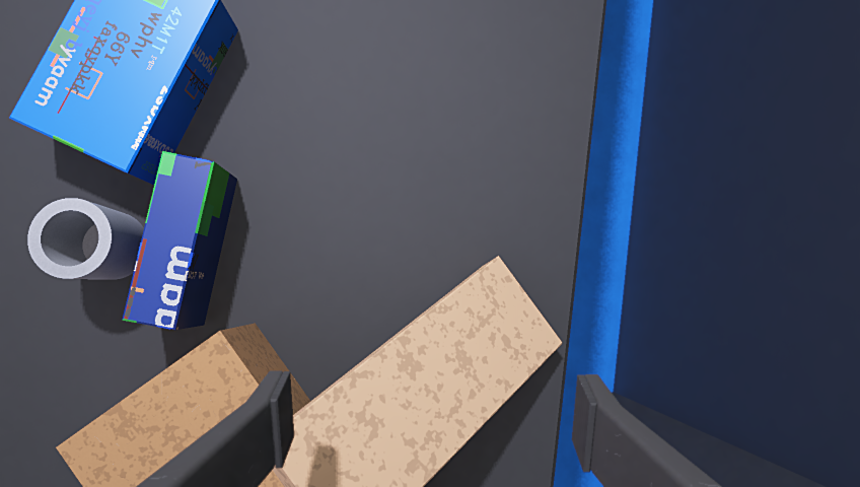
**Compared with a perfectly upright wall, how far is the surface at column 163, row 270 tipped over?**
90 deg.

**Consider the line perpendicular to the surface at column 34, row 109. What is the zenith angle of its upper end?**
0 deg.

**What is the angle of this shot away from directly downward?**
6 deg.

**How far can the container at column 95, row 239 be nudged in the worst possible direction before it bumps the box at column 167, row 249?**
11 mm.

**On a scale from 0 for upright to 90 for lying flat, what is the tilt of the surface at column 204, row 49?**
0 deg.

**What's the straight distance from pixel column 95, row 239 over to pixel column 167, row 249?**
54 mm.

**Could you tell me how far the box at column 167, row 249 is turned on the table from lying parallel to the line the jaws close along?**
80 deg.

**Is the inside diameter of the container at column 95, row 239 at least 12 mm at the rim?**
Yep.

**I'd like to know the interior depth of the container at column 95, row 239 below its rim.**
31 mm.

